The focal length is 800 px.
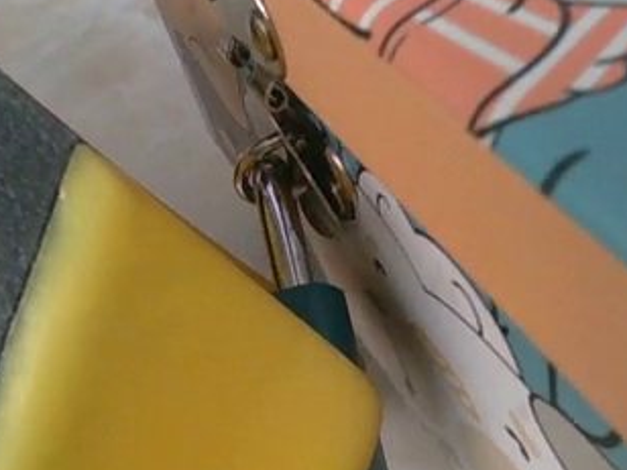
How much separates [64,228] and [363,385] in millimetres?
33

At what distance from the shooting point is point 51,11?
0.307m

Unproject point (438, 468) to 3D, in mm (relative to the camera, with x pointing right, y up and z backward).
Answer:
(21, -40, -134)

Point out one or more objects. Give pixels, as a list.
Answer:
- metal hasp [233, 9]

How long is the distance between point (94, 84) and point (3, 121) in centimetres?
21.1

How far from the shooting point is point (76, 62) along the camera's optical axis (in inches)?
10.85

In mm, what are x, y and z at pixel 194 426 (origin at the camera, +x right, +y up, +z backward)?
(-10, -16, -66)

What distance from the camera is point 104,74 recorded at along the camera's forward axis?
0.263m

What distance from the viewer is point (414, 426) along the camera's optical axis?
5.54 inches

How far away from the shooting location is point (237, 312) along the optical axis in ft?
0.220

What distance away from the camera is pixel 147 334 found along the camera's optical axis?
0.062 m

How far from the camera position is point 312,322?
0.090 meters

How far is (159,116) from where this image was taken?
235 millimetres
